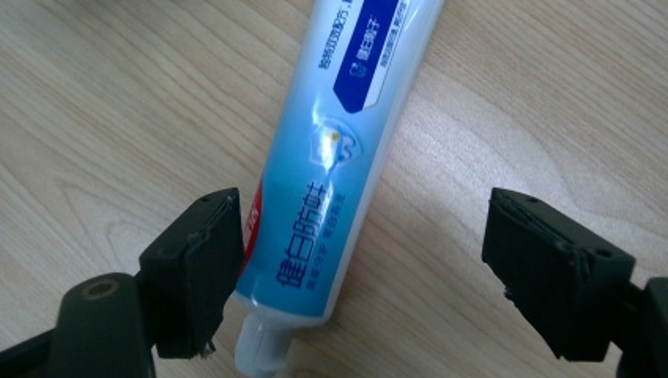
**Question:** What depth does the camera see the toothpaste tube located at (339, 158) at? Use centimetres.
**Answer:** 10.5

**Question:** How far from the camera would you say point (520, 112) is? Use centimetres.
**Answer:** 13.2

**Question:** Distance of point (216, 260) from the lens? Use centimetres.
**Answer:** 7.5

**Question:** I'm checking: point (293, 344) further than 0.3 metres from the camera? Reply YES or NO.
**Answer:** NO

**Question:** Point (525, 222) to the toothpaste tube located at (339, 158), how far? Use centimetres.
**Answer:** 5.3

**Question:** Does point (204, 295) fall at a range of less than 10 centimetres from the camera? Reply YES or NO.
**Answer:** YES

